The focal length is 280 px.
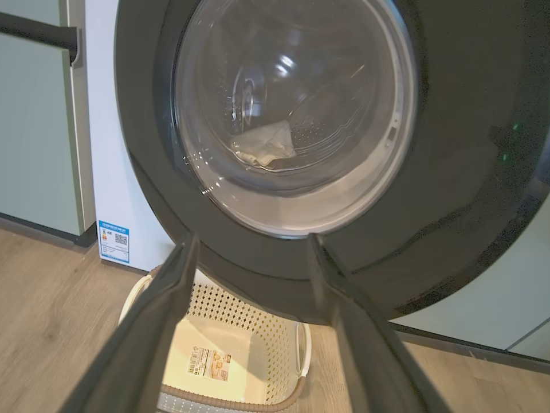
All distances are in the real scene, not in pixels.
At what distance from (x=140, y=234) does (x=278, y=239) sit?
35.2 cm

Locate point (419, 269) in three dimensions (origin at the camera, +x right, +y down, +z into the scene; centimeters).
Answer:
(12.6, 5.6, 25.6)

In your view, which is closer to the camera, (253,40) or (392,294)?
(392,294)

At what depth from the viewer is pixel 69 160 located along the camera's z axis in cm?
47.8

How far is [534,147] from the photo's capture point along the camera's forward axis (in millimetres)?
192

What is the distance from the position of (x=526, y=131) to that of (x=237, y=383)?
56.6 cm

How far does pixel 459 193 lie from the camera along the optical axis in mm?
230

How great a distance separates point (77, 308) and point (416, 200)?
65.1cm

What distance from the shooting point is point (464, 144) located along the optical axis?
0.730ft

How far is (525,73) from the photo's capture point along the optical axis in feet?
0.606

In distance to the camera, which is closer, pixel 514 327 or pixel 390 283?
pixel 390 283

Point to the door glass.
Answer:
[265,146]

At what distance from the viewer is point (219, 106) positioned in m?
0.428

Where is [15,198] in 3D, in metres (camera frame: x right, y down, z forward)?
(-0.549, -0.017, 0.540)

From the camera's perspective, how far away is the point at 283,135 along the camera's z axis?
1.479 feet

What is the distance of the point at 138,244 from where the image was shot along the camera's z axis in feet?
1.925

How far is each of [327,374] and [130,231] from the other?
0.513m
